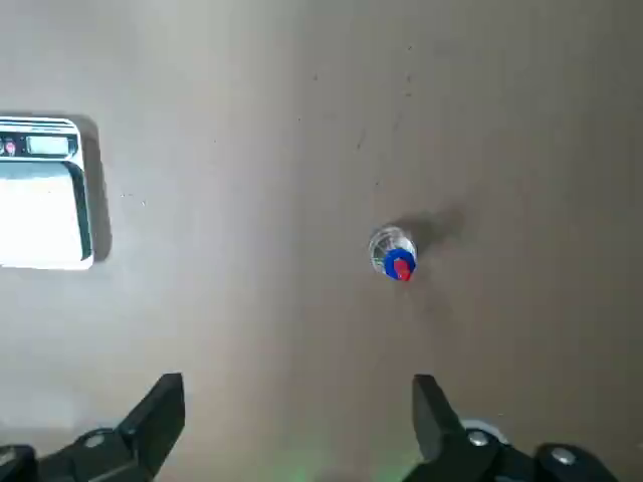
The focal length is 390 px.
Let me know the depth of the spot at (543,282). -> 0.549 metres.
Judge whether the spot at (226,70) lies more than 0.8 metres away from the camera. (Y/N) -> N.
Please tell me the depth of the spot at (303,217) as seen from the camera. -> 0.539 metres.
